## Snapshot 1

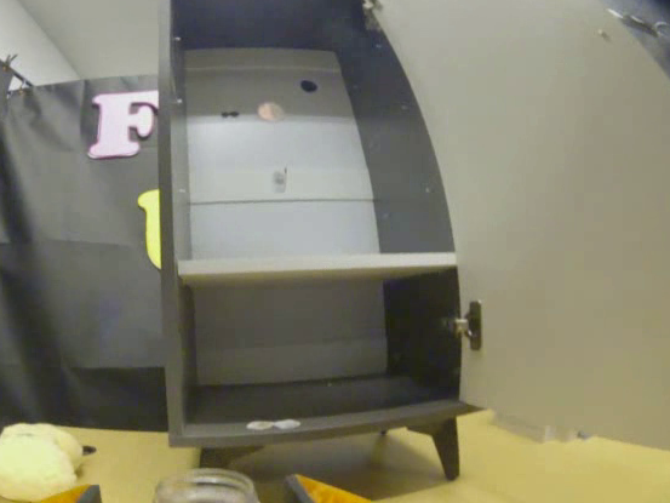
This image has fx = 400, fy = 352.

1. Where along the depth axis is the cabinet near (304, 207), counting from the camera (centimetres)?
That's 29.7 centimetres.
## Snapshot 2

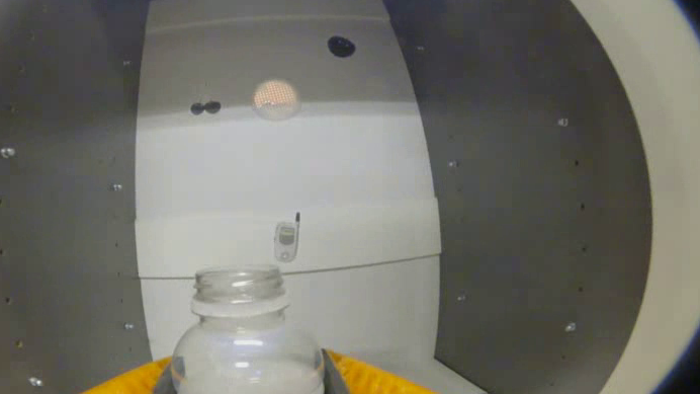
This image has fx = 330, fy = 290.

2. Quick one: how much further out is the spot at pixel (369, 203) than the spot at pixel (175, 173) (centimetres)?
About 5.1 centimetres further away.
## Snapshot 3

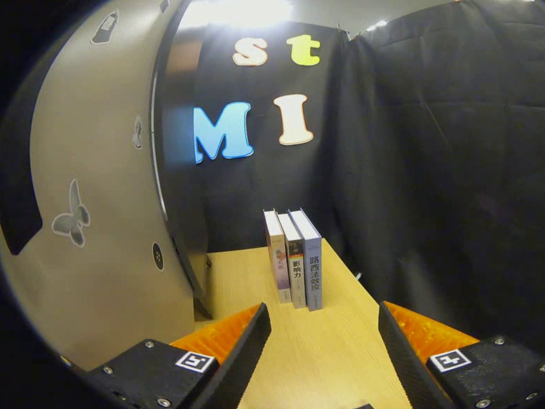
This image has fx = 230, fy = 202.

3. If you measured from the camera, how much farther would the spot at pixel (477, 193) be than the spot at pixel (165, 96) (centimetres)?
The spot at pixel (477, 193) is 13.5 centimetres farther back.
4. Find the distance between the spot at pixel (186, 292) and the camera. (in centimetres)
Around 37.6 centimetres.
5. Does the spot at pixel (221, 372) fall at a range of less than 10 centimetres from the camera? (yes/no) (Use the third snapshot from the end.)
No.
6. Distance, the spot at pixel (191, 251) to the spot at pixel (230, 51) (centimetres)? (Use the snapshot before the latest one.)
It's about 24.9 centimetres.
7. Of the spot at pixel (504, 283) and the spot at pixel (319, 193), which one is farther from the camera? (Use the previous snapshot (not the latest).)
That would be the spot at pixel (319, 193).
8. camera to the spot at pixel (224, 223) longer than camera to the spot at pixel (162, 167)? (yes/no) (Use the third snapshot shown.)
Yes.
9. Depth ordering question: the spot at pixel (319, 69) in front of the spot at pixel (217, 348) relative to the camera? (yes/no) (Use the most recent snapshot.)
No.
